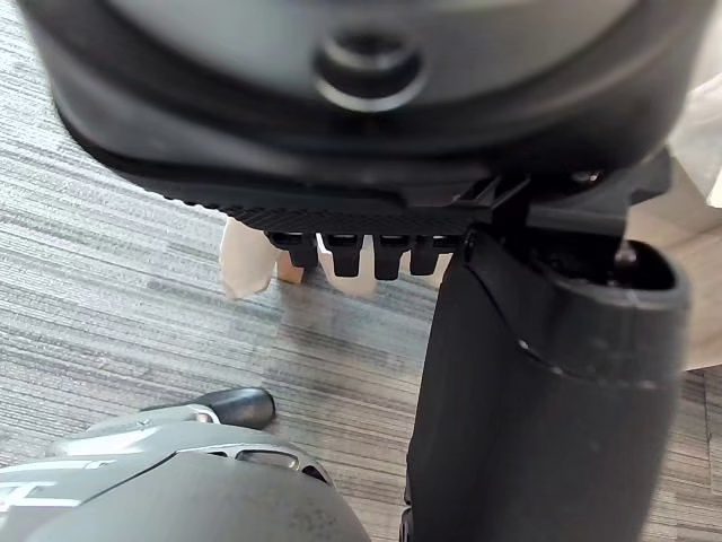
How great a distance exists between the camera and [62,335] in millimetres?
492

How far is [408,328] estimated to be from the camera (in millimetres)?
618

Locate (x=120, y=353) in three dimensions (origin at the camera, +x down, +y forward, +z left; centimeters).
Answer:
(9.7, 50.5, 38.5)

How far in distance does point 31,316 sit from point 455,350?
67.0 centimetres

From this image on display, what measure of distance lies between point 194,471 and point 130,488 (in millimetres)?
19

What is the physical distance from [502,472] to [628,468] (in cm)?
1.7

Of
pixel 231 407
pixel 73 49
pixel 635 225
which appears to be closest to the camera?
pixel 73 49

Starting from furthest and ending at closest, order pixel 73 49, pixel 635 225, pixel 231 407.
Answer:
pixel 231 407 → pixel 635 225 → pixel 73 49

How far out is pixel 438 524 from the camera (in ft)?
0.210

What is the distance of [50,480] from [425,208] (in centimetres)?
16.6

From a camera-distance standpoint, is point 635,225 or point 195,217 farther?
point 195,217

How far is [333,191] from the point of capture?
2.37 inches

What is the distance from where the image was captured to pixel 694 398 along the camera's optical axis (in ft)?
2.478

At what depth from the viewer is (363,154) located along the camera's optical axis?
2.02 inches

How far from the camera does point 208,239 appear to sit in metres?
0.560

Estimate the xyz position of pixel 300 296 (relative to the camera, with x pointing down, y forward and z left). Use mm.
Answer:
(12, 580, 130)

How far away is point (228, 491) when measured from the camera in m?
0.109

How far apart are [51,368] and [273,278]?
1.104 ft

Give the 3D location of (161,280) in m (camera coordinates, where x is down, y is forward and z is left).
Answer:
(-0.014, 0.534, 0.340)

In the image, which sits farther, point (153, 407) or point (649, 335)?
point (153, 407)

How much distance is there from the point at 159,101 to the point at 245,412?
51.4 centimetres

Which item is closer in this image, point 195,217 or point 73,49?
point 73,49

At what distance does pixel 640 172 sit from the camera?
0.171 feet
